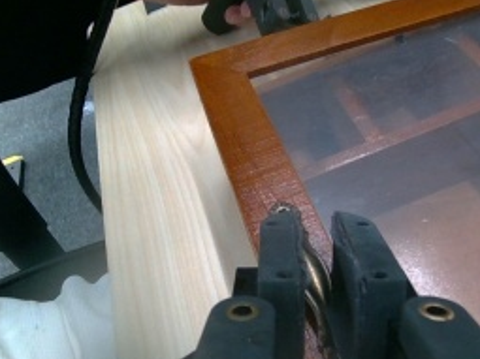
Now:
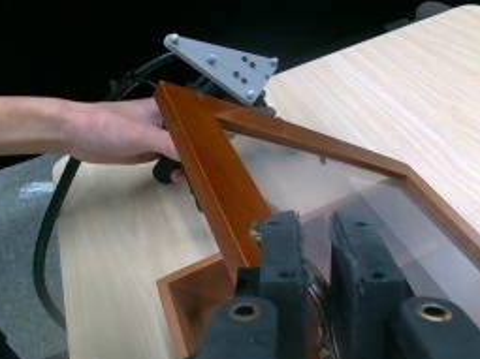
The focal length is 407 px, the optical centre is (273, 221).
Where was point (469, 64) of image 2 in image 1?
out of view
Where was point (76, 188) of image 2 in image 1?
[113, 45]
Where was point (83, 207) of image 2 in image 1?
[121, 64]
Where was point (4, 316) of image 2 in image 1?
[57, 231]
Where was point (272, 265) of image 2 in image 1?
on the gripper
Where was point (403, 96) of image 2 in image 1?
out of view
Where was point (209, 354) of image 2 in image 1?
on the gripper
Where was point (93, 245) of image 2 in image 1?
[131, 101]
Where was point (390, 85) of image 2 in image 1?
out of view
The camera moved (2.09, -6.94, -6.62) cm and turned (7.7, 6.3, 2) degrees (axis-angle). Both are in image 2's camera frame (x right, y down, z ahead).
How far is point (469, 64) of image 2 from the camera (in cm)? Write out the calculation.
In image 1: out of view, so can't triangulate
Depth ≈ 47.4 cm
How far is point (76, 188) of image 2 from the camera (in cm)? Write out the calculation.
In image 1: (113, 45)
Lens distortion: small
Without the rotation = (113, 45) rotated by (-7.7, -6.3, -2) degrees = (63, 106)
Disparity in y = 106 − 188 = -82 px
Pixels from centre = 106 − 221 = -115 px
Depth = (focal length × move down − pixels from centre × move ahead) / disparity = (407 × (-6.94) − (-115) × (-6.62)) / (-82) = (-2824.58 − 761.3) / (-82) = -3585.88 / (-82) = 43.7 cm
